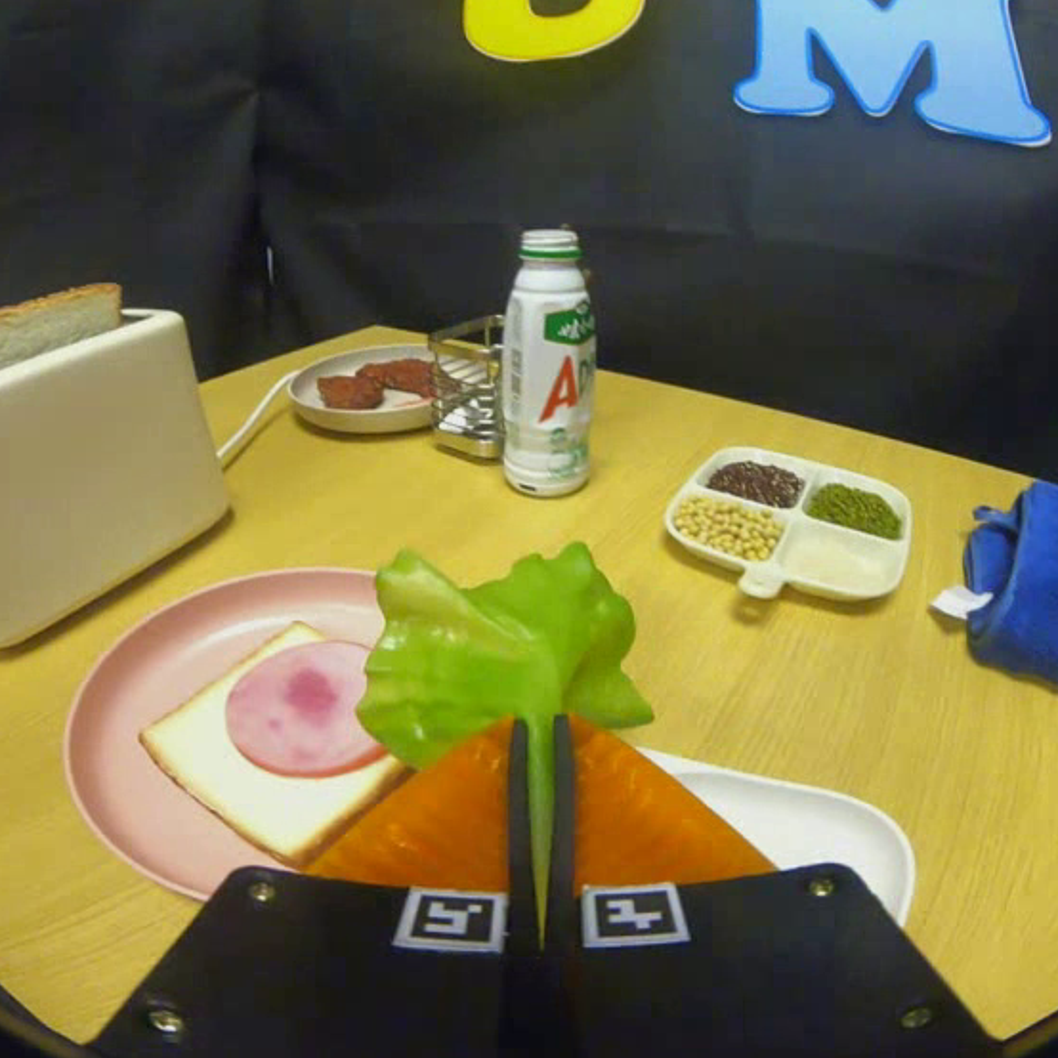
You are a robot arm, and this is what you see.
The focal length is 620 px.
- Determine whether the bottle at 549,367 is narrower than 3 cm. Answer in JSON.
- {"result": false}
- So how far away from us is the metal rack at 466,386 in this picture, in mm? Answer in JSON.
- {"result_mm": 491}
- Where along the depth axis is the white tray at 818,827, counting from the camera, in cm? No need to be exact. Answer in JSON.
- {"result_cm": 18}
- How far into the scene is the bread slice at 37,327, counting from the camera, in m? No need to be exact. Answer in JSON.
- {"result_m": 0.25}
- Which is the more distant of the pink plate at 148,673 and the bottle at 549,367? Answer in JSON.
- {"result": "bottle"}
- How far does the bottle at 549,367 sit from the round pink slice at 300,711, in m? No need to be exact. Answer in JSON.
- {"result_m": 0.28}
